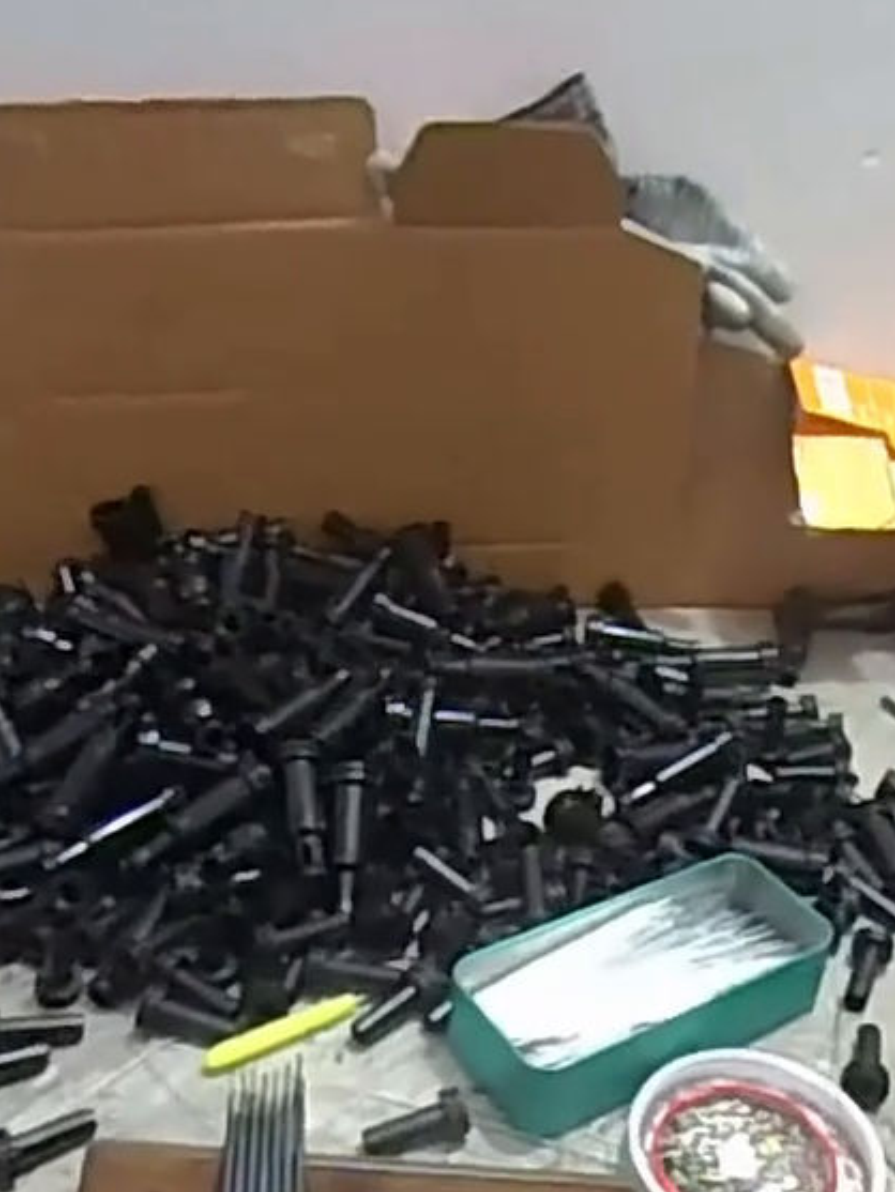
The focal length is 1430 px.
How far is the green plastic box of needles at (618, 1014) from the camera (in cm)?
56.1
